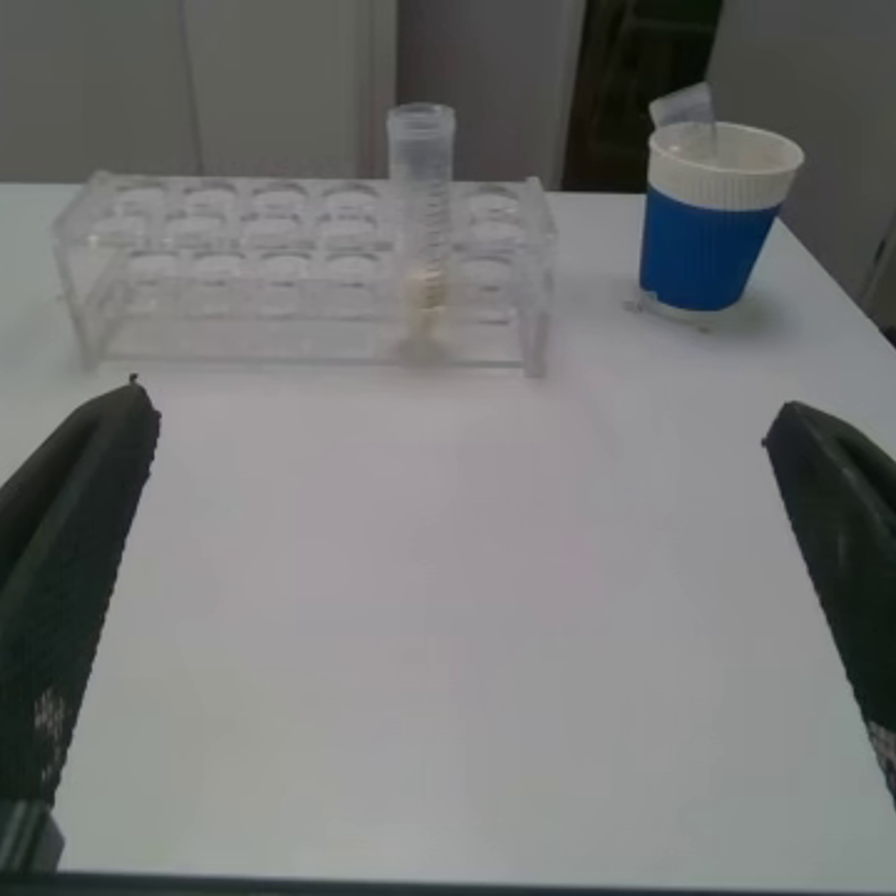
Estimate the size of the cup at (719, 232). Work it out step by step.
Actual size ≈ 10.0 cm
Edges: (713, 312), (728, 126)
Size in pixels = √((728 − 713)² + (312 − 126)²) = 187 px
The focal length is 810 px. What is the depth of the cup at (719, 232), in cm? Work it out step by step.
Depth = focal length × actual size / size in pixels = 810 × 10.0 / 187 = 43.3 cm
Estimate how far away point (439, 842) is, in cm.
23.2
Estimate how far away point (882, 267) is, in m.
1.530
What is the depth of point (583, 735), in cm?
25.8
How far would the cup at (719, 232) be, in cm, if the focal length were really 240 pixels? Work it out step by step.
Depth = focal length × actual size / size in pixels = 240 × 10.0 / 187 = 12.8 cm
